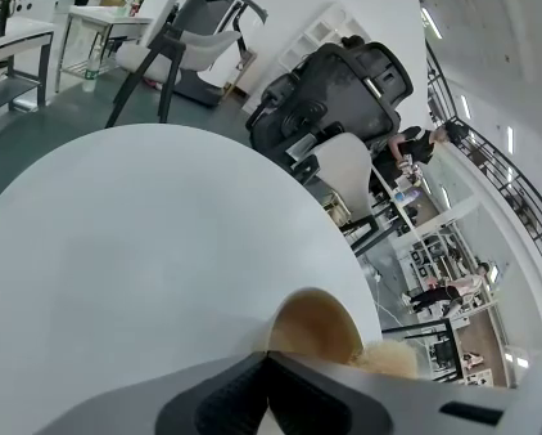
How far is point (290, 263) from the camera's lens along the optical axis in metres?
0.23

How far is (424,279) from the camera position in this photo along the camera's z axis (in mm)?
3418

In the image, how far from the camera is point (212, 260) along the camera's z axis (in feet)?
0.55

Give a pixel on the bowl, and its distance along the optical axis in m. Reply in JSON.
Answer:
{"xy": [316, 326], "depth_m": 0.151}

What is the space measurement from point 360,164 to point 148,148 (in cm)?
100.1

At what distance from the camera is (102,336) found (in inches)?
3.17

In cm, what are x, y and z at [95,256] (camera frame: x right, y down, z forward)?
(-12.1, 2.2, 10.4)

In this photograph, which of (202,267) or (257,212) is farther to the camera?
(257,212)

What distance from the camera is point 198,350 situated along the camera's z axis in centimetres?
11.4

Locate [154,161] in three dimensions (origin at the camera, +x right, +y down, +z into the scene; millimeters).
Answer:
(-117, -61, 181)

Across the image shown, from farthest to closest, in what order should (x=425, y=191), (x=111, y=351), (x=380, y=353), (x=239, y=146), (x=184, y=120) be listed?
(x=425, y=191), (x=184, y=120), (x=239, y=146), (x=380, y=353), (x=111, y=351)

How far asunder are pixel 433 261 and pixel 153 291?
16.264 ft

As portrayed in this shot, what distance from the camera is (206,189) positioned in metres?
0.21

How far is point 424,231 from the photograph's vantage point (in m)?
3.81

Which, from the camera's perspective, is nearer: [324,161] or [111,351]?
[111,351]

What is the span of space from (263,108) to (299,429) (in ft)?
4.42

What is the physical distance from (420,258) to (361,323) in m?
4.71

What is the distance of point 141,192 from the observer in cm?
15.4
